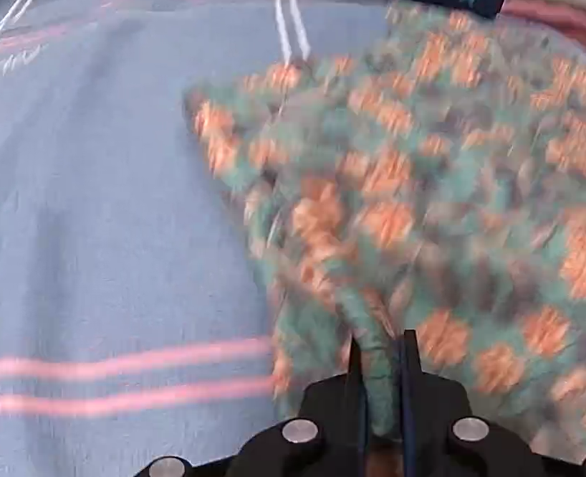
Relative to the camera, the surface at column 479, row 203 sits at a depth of 196 millimetres.
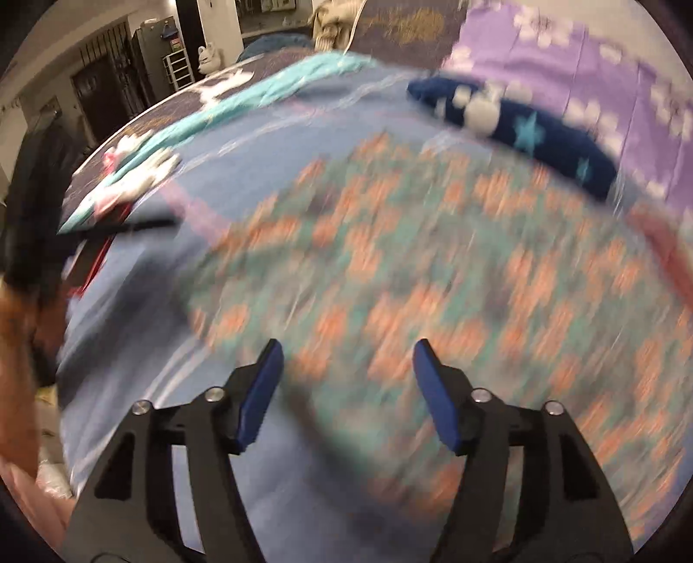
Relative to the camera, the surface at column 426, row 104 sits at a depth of 395 millimetres.
